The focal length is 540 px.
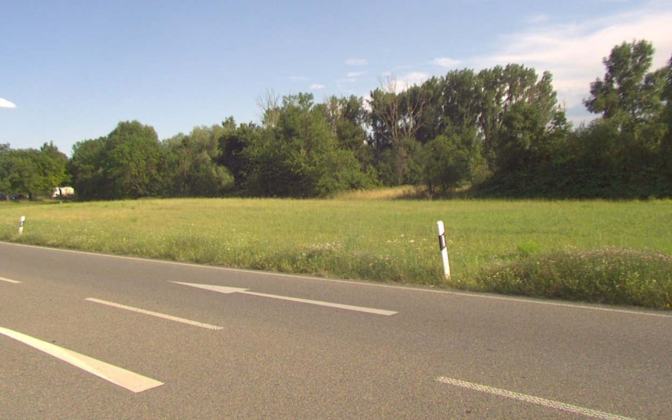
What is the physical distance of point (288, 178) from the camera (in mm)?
68470

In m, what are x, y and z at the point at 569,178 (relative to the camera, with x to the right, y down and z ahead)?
(17.37, -2.36, 41.57)

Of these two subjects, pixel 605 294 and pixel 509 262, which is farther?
pixel 509 262

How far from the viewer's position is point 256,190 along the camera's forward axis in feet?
247

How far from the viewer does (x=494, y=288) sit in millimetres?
8532

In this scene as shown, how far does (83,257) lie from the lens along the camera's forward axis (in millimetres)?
15138

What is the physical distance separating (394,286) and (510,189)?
38.8 m

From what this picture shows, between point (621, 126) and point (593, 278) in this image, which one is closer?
point (593, 278)

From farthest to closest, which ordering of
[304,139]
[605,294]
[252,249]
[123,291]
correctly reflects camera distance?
1. [304,139]
2. [252,249]
3. [123,291]
4. [605,294]

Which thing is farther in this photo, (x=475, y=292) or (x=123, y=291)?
(x=123, y=291)

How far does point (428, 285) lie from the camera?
909 cm

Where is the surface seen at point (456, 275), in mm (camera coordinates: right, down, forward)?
(1938, 1024, 8939)

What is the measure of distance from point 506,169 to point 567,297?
4106 cm

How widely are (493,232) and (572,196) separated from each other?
27.3m

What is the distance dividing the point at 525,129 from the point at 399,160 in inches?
1348

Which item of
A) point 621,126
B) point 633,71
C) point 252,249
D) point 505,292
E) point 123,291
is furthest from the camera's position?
point 621,126

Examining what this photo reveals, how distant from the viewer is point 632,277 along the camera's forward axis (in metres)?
7.49

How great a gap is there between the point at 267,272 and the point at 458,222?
11.3 m

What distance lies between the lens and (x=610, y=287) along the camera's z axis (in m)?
7.60

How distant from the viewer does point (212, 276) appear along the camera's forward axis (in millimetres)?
10778

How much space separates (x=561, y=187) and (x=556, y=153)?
3.23 meters

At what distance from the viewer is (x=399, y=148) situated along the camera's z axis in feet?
256

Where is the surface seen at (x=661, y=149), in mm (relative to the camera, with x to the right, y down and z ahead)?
(21662, -3979, 37493)
